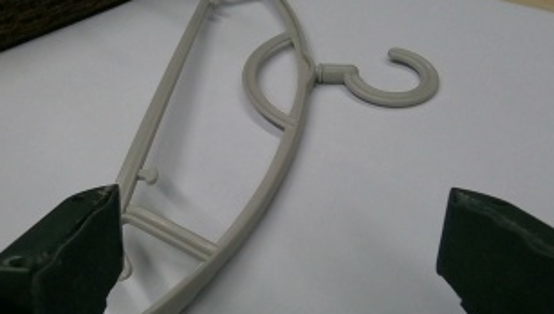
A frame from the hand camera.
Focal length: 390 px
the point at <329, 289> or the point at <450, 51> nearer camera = point at <329, 289>
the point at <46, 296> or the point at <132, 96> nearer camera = point at <46, 296>
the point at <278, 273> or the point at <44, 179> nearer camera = point at <278, 273>
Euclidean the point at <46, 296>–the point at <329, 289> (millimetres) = 136
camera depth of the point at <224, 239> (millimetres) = 183
